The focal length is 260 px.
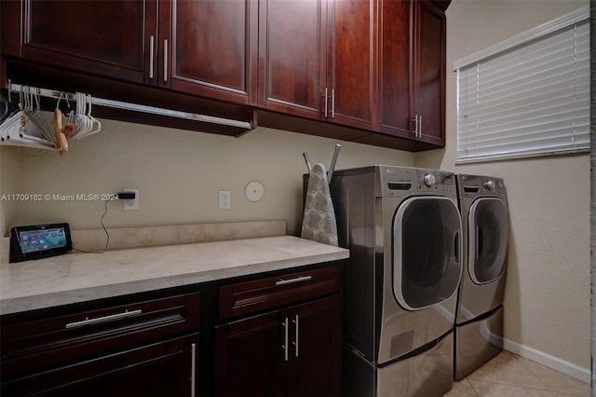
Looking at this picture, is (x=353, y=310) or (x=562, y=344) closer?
(x=353, y=310)

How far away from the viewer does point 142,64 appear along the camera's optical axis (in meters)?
1.11

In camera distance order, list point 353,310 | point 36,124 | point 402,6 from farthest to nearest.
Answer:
point 402,6 → point 353,310 → point 36,124

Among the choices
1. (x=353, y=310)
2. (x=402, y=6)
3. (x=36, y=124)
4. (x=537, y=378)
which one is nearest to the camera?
(x=36, y=124)

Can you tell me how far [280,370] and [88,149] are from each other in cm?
141

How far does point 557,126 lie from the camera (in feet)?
5.88

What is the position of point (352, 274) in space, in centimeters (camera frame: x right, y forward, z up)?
(30, 140, -41)

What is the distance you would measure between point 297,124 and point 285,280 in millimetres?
1055

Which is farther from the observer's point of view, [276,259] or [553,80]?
[553,80]

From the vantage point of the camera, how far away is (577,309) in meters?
1.69

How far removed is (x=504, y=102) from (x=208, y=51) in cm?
224

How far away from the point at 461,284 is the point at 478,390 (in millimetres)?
649

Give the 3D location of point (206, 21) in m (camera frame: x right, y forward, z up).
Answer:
(-0.44, 1.25, 0.85)

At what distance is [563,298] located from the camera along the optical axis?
5.74 ft

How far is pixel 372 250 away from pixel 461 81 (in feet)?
6.53

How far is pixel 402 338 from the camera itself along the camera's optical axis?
133 centimetres

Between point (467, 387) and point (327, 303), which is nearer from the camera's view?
point (327, 303)

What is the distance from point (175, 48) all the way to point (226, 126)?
17.6 inches

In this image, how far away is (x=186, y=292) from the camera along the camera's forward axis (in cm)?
93

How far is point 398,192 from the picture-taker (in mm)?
1299

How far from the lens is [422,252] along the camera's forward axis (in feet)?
4.55

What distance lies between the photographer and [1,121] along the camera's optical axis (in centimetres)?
90

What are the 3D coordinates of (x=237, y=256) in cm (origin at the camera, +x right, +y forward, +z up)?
(-27, 117, -26)
